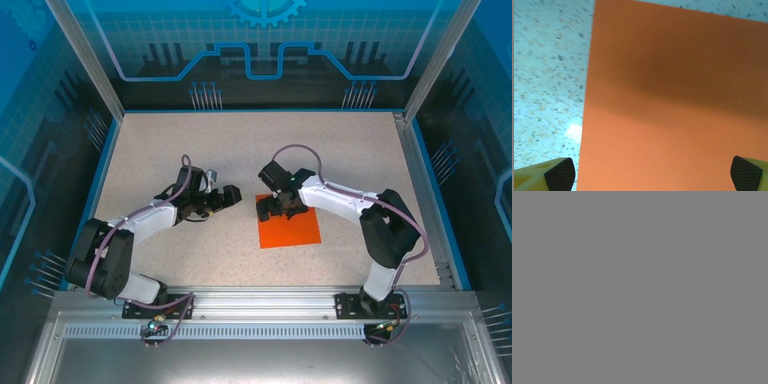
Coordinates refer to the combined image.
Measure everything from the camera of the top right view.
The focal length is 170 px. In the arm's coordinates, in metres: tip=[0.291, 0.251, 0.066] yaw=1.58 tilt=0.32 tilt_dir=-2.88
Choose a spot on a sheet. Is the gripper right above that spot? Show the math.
Sheet: pixel (684, 107)
Where the gripper would land: (657, 134)
Offset right in the picture ≈ 0.022 m
Offset up in the picture ≈ 0.025 m
Picture right, in the arm's axes = (cos(yaw), sin(yaw)) = (cos(1.58), sin(1.58)) = (-0.009, 1.000)
Picture up, in the arm's axes = (-sin(yaw), cos(yaw)) = (-1.000, -0.009)
Move = offset right * picture right + offset up * picture up = 0.022 * (-0.009, 1.000) + 0.025 * (-1.000, -0.009) = (-0.025, 0.022) m
New position = tip + move = (0.291, 0.251) + (-0.025, 0.022) = (0.266, 0.273) m
Distance to move = sqrt((-0.025)^2 + 0.022^2) = 0.033 m
Lined up (within 0.02 m)? 0.033 >= 0.02, so no
